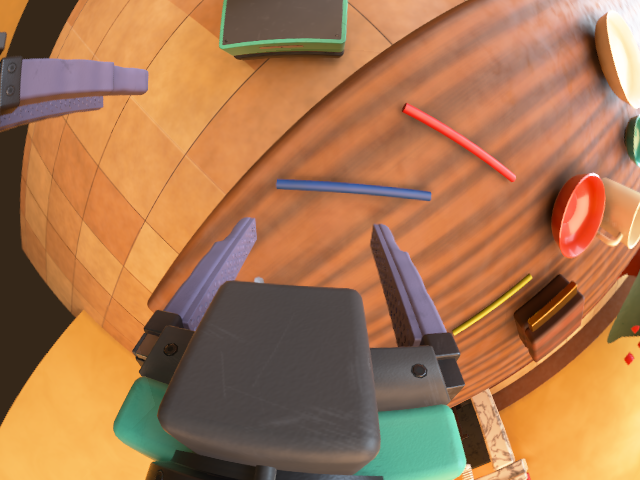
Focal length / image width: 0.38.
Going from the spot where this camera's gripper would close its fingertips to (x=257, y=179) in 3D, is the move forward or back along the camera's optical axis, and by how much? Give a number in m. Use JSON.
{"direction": "forward", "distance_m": 0.105}

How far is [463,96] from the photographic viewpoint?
0.214 m

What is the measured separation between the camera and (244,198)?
0.284 metres

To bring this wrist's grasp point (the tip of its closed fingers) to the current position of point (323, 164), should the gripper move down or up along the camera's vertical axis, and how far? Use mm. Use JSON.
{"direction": "up", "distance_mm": 78}

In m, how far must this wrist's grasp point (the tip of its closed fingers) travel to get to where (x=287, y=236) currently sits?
0.142

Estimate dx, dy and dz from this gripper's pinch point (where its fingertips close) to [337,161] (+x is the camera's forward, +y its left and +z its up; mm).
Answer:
(92, -24, 81)

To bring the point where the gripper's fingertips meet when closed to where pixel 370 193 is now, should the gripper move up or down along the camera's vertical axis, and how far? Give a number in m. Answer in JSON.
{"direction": "up", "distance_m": 0.046}

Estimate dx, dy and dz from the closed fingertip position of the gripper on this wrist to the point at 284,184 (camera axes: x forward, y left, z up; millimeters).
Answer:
(95, 35, 56)

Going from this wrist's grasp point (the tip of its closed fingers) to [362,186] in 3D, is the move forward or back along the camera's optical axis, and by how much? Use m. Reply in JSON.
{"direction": "forward", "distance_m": 0.095}

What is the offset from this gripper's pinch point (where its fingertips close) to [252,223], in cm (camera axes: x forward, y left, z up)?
(-1.0, 4.1, 0.5)

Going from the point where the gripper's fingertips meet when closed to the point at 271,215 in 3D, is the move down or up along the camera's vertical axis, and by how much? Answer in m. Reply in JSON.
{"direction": "up", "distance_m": 0.024}

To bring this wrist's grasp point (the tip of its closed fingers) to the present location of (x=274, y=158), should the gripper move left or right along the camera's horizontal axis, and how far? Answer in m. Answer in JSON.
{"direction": "left", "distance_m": 0.047}

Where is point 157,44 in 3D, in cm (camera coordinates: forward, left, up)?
(68.3, 75.0, 90.2)

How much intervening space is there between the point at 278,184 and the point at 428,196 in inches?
6.82

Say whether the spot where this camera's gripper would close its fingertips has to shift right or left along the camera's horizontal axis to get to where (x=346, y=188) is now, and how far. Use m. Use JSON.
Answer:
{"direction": "right", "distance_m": 0.034}

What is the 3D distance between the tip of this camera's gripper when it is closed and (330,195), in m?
0.121

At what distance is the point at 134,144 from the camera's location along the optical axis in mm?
908

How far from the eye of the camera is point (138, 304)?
141.8 centimetres
